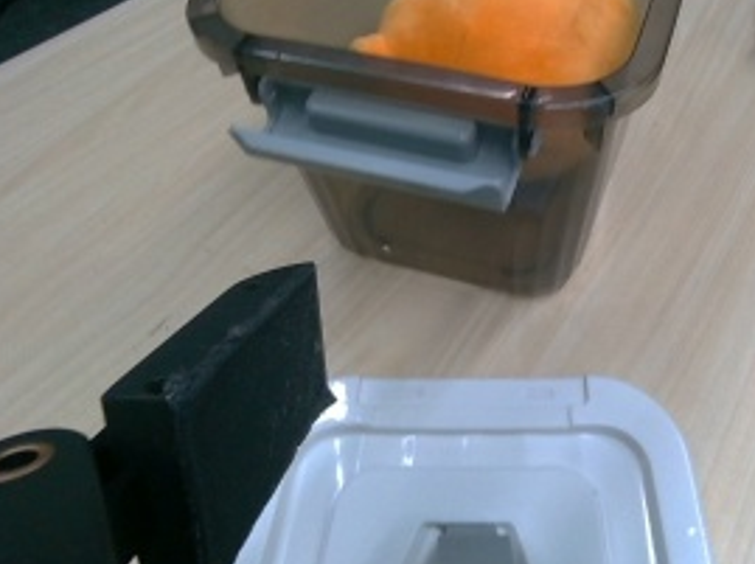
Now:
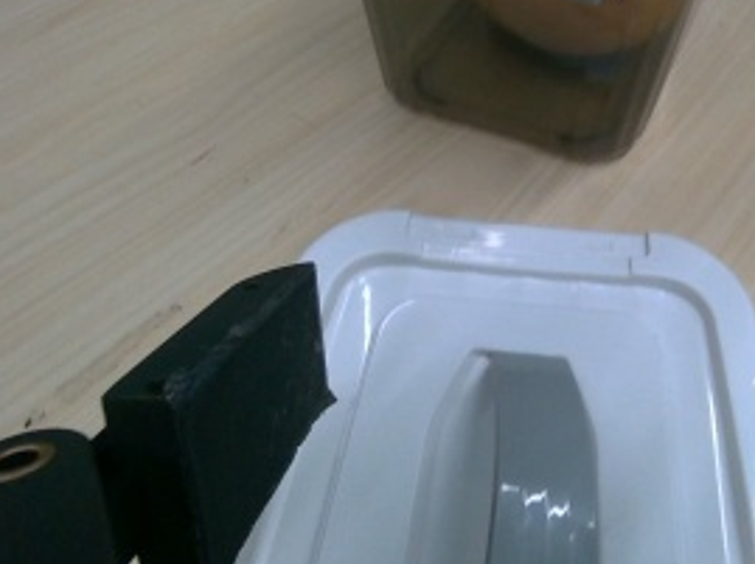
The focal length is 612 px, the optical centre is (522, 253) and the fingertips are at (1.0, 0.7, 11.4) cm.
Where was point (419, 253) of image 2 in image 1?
[369, 421]
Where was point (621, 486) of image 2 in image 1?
out of view
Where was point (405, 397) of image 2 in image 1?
out of view
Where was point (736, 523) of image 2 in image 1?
out of view
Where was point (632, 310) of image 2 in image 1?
[573, 463]
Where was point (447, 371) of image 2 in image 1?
[401, 549]
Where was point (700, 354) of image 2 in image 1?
[639, 505]
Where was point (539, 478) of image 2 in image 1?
out of view
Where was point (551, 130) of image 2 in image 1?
[493, 264]
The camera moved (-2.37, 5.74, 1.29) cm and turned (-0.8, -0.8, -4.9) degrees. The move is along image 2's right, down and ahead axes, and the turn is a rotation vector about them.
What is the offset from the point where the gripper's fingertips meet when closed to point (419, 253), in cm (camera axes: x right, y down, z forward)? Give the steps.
Same point in image 1: (369, 421)
Lens distortion: small
Corrected for the turn = (369, 421) rotated by (0.8, 0.8, 4.9) degrees = (365, 398)
Disparity in y = 398 - 253 = 145 px
Pixels from centre = 398 - 253 = 145 px
Depth = (focal length * move down - pixels from centre * move ahead) / disparity = (612 * 5.74 - 145 * 1.29) / 145 = (3512.88 - 187.05) / 145 = 3325.83 / 145 = 22.9 cm
Right of the camera = (x - centre x) * depth / focal length = (419 - 522) * 22.9 / 612 = -3.9 cm
Down from the camera = (y - centre y) * depth / focal length = (253 - 253) * 22.9 / 612 = 0.0 cm
Offset = (right, down, depth) - fingertips = (-3.9, 0.0, 22.9) - (1.0, 0.7, 11.4) = (-4.9, -0.7, 11.5) cm
Would the fingertips close on that exact spot? no
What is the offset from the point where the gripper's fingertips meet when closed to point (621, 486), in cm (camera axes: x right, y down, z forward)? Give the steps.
Same point in image 1: out of view, so can't triangulate
Depth ≈ 17.9 cm
Right of the camera = (x - centre x) * depth / focal length = (621 - 522) * 17.9 / 612 = 2.9 cm
Down from the camera = (y - centre y) * depth / focal length = (486 - 253) * 17.9 / 612 = 6.8 cm
Offset = (right, down, depth) - fingertips = (2.9, 6.8, 17.9) - (1.0, 0.7, 11.4) = (1.9, 6.1, 6.5) cm
Would the fingertips close on that exact spot? no
